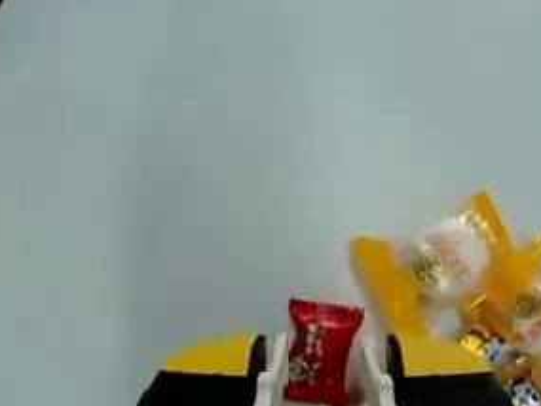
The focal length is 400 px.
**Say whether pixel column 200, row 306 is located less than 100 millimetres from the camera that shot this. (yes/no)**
No

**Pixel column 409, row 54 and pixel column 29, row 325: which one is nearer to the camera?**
That's pixel column 29, row 325.

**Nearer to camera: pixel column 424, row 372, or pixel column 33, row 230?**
Pixel column 424, row 372.

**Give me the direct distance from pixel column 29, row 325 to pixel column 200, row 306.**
My estimate is 96 millimetres.

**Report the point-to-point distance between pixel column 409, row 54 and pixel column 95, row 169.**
Best guess: 186 millimetres.

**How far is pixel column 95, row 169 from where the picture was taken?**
199 millimetres, roughly.

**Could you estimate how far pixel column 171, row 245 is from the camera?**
Approximately 182 millimetres.

